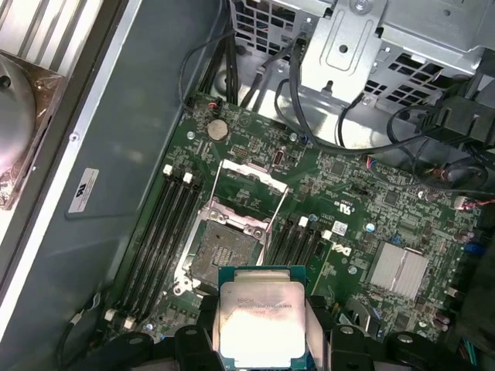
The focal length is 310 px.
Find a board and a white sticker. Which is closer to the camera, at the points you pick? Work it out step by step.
Board: pixel (371, 209), depth ≈ 29.5 cm
White sticker: pixel (83, 191), depth ≈ 19.4 cm
Depths: 19.4 < 29.5
Answer: white sticker
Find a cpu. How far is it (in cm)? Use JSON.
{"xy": [259, 320], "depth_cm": 15.6}
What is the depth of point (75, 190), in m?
0.184
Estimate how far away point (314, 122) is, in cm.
31.4
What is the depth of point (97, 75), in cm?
15.6
